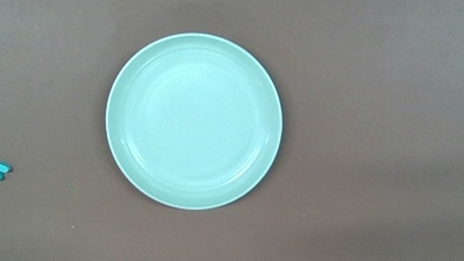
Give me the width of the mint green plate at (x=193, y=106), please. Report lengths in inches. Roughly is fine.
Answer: About 8 inches.
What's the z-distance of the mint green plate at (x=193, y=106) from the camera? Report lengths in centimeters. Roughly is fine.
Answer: About 52 centimeters.
